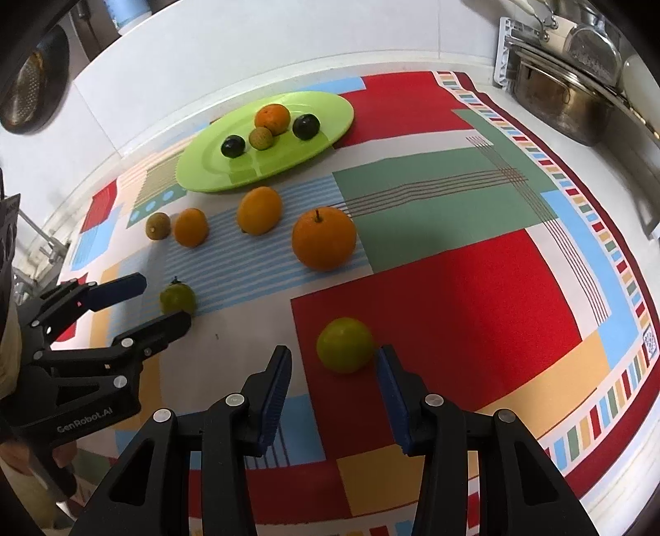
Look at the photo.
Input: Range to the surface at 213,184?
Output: 20.9 cm
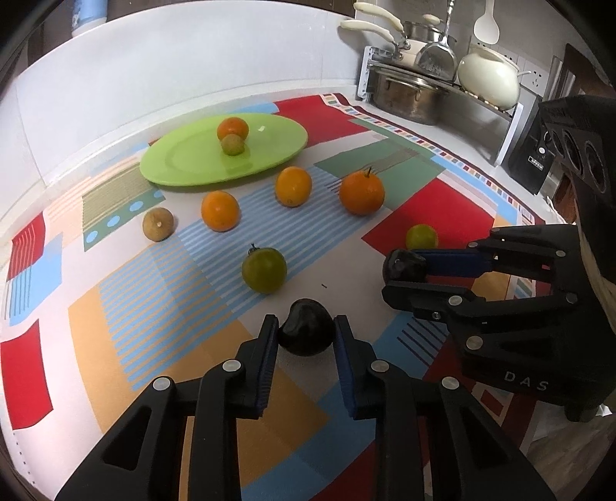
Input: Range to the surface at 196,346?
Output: 12.4 cm
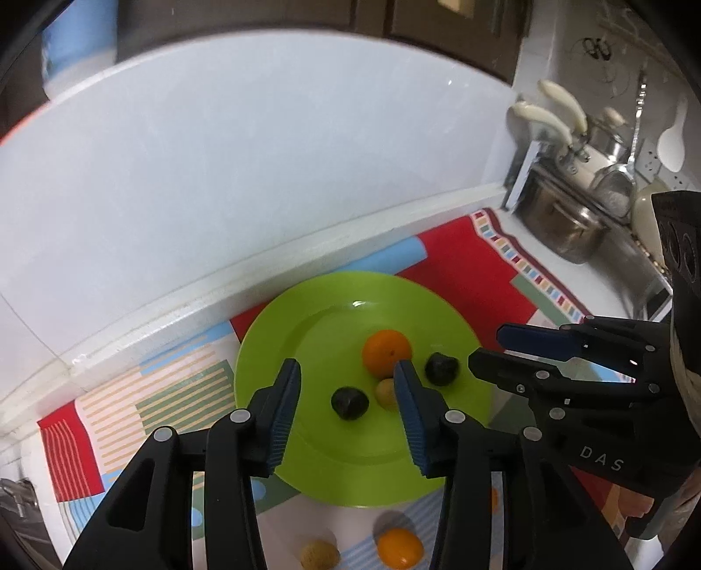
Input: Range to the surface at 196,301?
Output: 21.2 cm
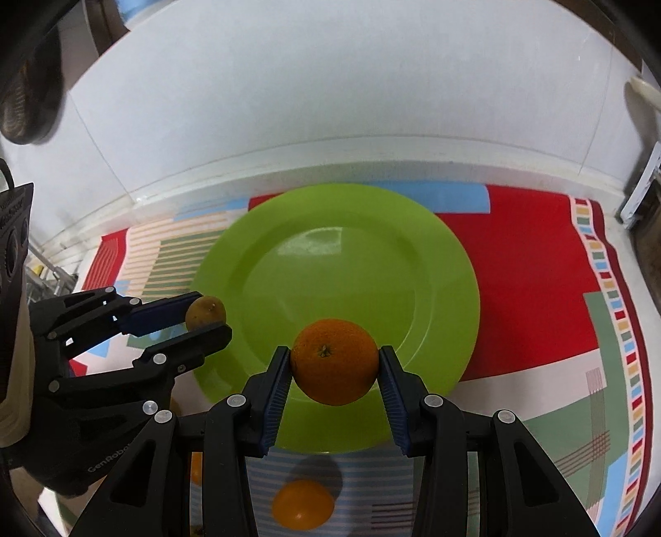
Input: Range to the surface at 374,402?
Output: 13.5 cm
